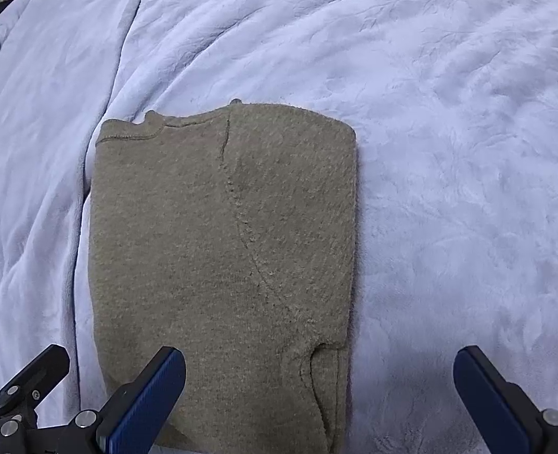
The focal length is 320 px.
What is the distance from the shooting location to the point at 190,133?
257mm

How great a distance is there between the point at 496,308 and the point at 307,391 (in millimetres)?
147

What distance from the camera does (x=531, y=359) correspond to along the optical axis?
6.54 inches

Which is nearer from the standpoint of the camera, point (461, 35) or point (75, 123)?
point (461, 35)

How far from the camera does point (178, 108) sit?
0.288 m

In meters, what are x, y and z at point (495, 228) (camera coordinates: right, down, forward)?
(0.161, -0.002, 0.201)

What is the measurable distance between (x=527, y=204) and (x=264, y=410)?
246 mm

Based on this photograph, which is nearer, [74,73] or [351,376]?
[351,376]

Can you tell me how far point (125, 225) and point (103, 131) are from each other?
0.123m

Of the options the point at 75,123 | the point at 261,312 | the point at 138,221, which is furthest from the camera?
the point at 75,123

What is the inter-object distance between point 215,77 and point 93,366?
297 millimetres

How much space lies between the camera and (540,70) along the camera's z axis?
209 millimetres

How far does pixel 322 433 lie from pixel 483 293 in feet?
0.485

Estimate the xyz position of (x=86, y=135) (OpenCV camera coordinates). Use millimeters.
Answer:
(-231, -113, 322)

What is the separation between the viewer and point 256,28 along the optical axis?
28.8 cm

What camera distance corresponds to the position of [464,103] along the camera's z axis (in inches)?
9.08

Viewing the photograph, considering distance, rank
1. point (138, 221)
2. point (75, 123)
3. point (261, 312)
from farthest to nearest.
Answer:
point (75, 123) > point (138, 221) > point (261, 312)

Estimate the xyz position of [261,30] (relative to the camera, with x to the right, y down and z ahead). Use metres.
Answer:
(-0.024, -0.200, 0.284)

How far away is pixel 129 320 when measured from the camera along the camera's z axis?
21.5 cm

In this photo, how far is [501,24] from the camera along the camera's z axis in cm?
22.8

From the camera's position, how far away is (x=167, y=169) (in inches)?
9.70

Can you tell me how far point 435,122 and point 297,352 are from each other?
209 mm

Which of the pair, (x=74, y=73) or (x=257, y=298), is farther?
(x=74, y=73)
